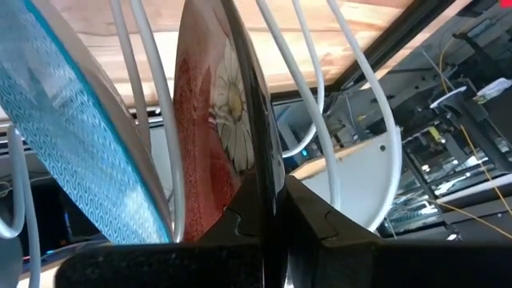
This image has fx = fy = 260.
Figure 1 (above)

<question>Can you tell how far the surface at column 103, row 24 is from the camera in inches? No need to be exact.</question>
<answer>About 8 inches</answer>
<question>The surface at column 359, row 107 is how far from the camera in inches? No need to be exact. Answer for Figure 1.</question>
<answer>About 145 inches</answer>
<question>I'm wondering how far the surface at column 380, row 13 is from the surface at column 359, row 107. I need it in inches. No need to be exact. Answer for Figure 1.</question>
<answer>About 140 inches</answer>
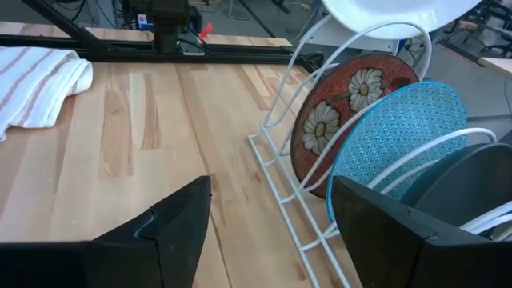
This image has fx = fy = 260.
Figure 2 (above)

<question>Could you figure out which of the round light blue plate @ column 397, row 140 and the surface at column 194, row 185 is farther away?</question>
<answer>The round light blue plate @ column 397, row 140</answer>
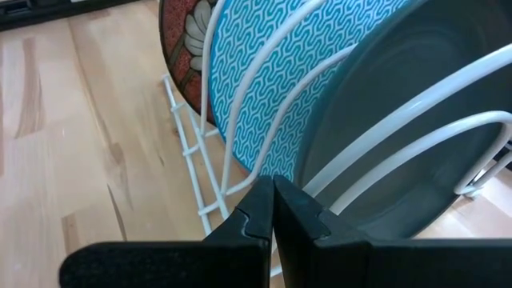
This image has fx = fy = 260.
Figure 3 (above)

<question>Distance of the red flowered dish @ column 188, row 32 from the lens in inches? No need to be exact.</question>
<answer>About 8 inches</answer>
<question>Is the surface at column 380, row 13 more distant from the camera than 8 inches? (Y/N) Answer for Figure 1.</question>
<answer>Y</answer>
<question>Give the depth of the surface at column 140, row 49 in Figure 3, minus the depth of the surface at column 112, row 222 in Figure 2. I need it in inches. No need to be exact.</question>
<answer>4 inches</answer>
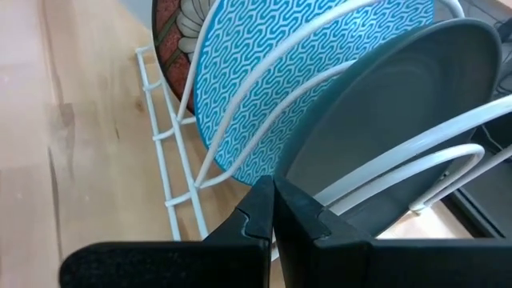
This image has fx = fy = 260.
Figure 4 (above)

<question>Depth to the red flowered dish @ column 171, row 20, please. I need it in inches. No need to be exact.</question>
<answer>About 8 inches</answer>
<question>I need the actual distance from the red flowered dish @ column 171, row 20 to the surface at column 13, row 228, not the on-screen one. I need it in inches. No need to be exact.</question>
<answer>About 8 inches</answer>
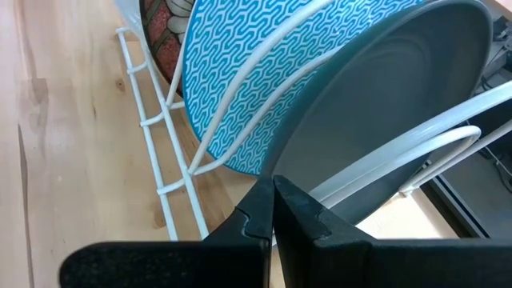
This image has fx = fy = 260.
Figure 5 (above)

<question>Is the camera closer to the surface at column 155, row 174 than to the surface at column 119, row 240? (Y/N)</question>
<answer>N</answer>
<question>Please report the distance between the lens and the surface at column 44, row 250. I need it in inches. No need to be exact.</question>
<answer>About 7 inches</answer>
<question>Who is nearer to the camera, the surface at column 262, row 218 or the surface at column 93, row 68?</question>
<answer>The surface at column 262, row 218</answer>
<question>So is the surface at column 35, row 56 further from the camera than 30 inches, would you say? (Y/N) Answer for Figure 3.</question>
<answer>N</answer>
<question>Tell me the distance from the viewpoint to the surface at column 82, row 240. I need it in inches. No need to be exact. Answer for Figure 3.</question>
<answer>About 9 inches</answer>
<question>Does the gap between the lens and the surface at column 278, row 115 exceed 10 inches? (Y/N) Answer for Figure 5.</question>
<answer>N</answer>
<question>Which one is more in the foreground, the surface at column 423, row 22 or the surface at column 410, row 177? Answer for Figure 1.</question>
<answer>The surface at column 423, row 22</answer>
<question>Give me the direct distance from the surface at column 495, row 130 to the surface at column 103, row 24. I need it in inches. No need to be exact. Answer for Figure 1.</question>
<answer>About 172 inches</answer>
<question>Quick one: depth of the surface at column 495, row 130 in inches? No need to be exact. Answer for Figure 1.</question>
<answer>About 128 inches</answer>
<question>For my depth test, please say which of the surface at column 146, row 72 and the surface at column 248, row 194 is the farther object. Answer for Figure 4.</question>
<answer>The surface at column 146, row 72</answer>
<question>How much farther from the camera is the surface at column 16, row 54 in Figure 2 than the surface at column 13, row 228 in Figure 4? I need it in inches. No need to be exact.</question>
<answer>10 inches</answer>
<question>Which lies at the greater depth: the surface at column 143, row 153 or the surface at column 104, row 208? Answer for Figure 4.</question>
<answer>The surface at column 143, row 153</answer>
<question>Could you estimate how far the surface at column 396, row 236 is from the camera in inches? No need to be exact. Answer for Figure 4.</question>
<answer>About 10 inches</answer>
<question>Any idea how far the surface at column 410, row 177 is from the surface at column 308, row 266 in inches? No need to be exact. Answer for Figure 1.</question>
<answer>About 179 inches</answer>
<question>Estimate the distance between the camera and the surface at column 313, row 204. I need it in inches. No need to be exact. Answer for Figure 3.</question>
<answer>About 3 inches</answer>
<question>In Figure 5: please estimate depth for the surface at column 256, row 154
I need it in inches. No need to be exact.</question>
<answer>About 8 inches</answer>
